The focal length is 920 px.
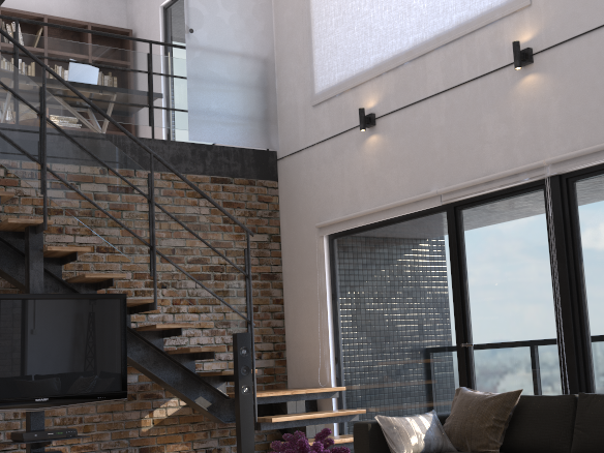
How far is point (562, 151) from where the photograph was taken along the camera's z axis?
5.76m

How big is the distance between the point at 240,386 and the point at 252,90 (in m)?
2.99

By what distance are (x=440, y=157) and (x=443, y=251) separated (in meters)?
0.70

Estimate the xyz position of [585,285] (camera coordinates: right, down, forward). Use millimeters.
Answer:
(1777, 372, 5661)

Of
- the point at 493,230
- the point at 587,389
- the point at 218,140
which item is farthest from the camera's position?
the point at 218,140

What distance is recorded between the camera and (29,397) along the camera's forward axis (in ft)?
20.3

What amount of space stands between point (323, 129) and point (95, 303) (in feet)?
8.67

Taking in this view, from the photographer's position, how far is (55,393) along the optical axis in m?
6.28

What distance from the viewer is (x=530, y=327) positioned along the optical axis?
6.04 metres

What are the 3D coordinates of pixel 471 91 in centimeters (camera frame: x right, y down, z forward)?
(121, -96, 649)

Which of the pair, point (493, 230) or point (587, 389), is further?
point (493, 230)

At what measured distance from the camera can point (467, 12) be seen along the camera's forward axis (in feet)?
21.4

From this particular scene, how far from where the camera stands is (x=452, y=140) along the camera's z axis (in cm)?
663

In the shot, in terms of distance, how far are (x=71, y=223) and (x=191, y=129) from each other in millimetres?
1383

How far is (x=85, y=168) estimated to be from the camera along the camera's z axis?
662 cm

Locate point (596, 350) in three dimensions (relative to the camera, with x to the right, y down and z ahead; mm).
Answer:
(1813, 762, 5573)

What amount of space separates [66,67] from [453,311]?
3.82m

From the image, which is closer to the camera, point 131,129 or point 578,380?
point 578,380

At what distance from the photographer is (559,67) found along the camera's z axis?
5806 millimetres

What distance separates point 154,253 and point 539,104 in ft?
9.59

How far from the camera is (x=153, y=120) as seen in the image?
8.10m

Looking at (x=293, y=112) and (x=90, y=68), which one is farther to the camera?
(x=293, y=112)

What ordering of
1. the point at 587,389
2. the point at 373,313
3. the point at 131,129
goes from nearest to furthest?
the point at 587,389 → the point at 373,313 → the point at 131,129
